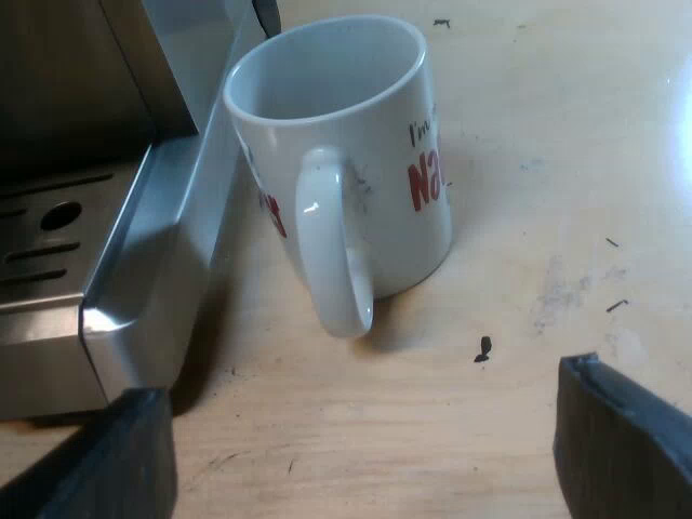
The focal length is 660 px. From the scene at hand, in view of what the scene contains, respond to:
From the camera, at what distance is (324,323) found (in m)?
0.243

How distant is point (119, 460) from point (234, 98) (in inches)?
7.56

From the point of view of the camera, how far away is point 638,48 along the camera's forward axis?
0.403 metres

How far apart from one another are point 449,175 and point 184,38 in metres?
0.151

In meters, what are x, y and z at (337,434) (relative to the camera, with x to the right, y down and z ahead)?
(-0.007, 0.062, 0.251)

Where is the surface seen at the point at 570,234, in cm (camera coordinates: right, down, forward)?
(9.7, -1.7, 30.1)

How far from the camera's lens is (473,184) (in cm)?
34.2

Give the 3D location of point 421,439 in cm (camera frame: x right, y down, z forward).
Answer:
(2.4, 6.1, 24.2)

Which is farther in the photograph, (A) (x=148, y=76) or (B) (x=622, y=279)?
(A) (x=148, y=76)

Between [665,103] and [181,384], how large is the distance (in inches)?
11.30

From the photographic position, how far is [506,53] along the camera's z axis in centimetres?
43.2

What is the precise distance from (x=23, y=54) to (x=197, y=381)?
0.168 m

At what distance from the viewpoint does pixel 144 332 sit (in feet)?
0.814

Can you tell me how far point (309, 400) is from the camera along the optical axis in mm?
265

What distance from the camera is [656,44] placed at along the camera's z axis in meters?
0.401

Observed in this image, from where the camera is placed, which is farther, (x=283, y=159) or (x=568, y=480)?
(x=283, y=159)

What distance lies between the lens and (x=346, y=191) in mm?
243

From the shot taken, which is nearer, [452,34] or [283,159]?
[283,159]

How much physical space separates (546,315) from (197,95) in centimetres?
20.0

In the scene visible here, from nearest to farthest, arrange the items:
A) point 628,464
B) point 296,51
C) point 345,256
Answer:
point 628,464
point 345,256
point 296,51

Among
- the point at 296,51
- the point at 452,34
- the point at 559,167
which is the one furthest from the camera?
the point at 452,34

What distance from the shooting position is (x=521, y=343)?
263mm

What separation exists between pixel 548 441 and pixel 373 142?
12.3 centimetres
